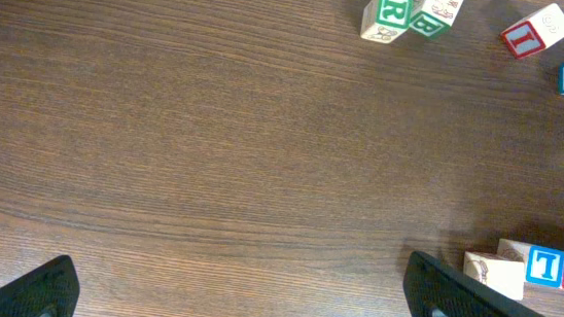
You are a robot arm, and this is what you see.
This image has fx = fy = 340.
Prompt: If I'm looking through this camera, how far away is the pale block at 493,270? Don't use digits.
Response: Eleven inches.

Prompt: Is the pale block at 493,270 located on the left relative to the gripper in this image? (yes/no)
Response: No.

